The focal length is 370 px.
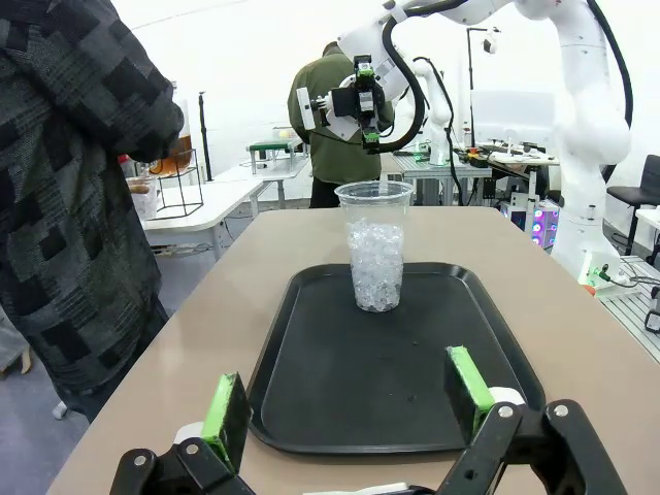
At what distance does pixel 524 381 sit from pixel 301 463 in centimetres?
21.6

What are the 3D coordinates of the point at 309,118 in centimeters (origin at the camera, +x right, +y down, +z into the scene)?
(-3.7, -24.0, 63.4)

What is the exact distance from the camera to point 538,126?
80.10 inches

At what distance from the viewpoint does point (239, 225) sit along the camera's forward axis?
329.5 centimetres

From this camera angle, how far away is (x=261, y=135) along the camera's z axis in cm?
337.6

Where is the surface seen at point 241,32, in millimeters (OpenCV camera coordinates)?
(-835, -2075, 3023)

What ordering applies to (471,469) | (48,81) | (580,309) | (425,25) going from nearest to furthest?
1. (471,469)
2. (48,81)
3. (580,309)
4. (425,25)

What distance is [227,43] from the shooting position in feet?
10.074

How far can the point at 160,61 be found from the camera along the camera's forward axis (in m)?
3.170

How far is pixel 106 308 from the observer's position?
429 millimetres

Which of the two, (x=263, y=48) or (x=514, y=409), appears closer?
(x=514, y=409)

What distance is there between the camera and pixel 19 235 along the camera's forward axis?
32.0 cm

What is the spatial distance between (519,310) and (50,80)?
629 mm

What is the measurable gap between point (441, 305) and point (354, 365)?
156 millimetres

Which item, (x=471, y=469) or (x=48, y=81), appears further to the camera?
(x=48, y=81)

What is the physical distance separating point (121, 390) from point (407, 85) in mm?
720

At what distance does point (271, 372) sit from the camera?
0.359m

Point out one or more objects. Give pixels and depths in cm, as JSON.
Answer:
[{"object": "cup", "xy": [375, 249], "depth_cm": 41.4}]
